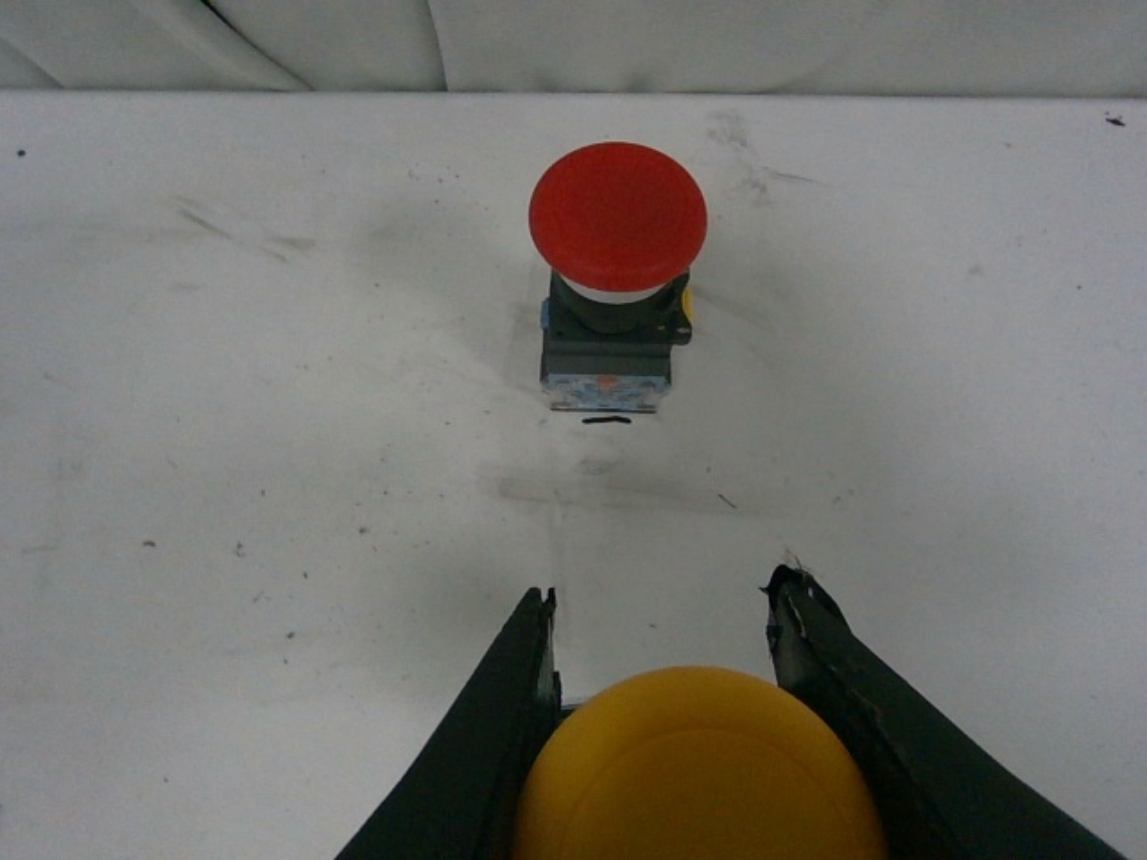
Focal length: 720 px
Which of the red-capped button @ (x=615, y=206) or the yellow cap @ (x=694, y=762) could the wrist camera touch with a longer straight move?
the red-capped button

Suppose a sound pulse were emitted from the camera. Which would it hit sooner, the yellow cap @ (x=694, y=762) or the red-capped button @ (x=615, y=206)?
the yellow cap

